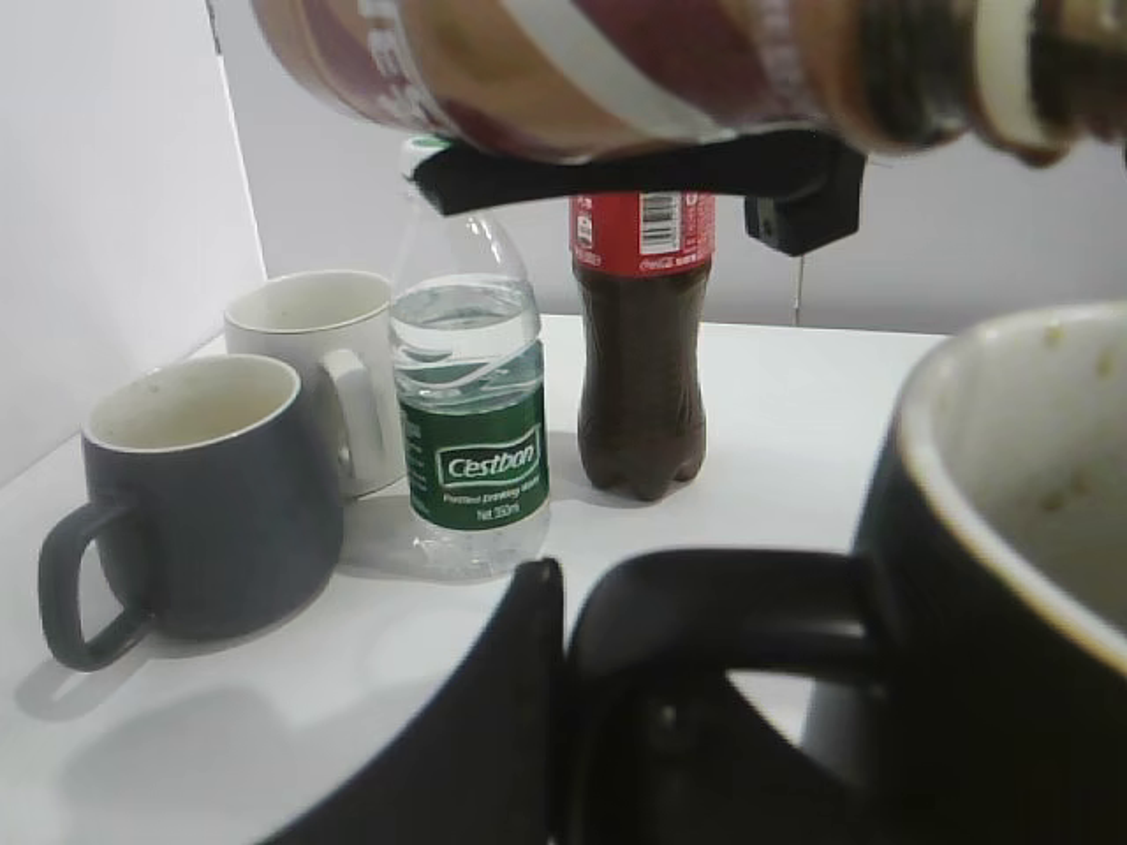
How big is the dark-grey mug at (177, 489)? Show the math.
Physical size ~ 11.1 cm
Opposite edges: (152, 374), (210, 640)
Size in the image = sqrt((210 - 152)**2 + (640 - 374)**2) = 272 px
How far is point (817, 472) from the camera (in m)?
0.425
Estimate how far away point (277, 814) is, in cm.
26.7
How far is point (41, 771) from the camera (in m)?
0.282
